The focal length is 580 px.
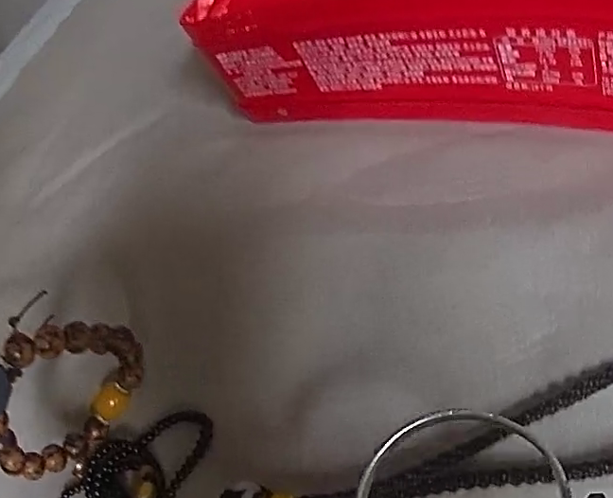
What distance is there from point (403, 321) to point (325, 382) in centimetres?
3.3

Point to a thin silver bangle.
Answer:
(455, 421)

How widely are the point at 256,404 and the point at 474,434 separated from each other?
7.8 centimetres

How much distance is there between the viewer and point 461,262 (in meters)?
0.189

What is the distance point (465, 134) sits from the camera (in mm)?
220

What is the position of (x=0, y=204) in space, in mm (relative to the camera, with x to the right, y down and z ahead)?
(-242, -45, 411)

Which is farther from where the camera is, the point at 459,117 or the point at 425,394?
the point at 459,117

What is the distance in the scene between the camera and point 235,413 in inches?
7.91

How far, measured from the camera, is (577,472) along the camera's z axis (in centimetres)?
13.4

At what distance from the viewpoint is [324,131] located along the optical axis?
0.850 feet

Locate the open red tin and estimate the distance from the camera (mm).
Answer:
(512,76), 193 mm

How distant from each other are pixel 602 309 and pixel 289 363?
0.106 metres

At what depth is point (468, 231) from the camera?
0.636 feet

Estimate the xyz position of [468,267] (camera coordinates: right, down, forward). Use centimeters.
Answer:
(5.3, 0.6, 18.6)

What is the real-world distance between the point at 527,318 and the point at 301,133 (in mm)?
142

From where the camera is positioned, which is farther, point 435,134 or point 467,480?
point 435,134

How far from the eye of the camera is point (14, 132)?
0.482 meters

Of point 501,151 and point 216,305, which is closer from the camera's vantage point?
point 501,151

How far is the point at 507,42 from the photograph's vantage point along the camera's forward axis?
0.591 feet
